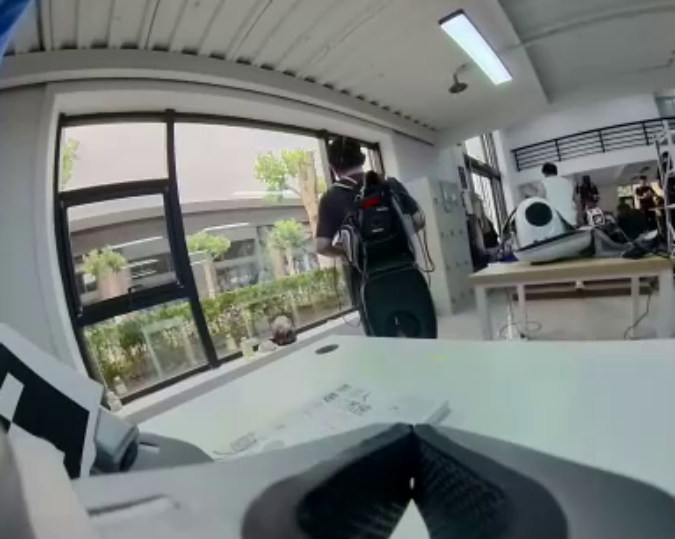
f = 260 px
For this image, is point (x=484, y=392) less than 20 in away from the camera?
Yes
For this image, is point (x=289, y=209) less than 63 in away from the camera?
No
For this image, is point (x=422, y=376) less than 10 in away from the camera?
No
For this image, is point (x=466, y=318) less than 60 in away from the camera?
No
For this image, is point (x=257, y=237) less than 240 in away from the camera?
Yes
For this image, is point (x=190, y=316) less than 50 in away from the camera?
No
